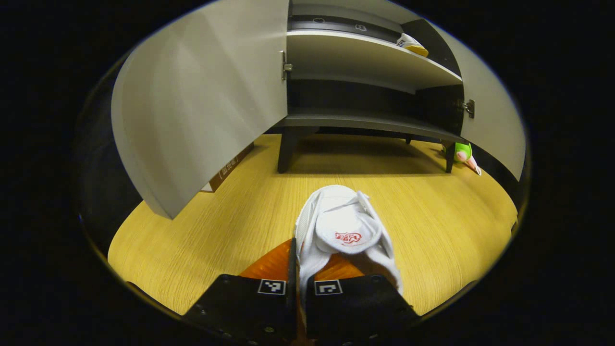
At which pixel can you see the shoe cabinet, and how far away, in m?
(365, 120), 0.231 m
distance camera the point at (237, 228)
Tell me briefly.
Roughly 0.190 m from the viewpoint.
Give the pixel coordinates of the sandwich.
I don't see the sandwich anywhere in the frame.
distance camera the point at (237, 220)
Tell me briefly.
Approximately 0.205 m.
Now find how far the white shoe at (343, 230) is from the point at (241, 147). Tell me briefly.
About 0.123 m apart.
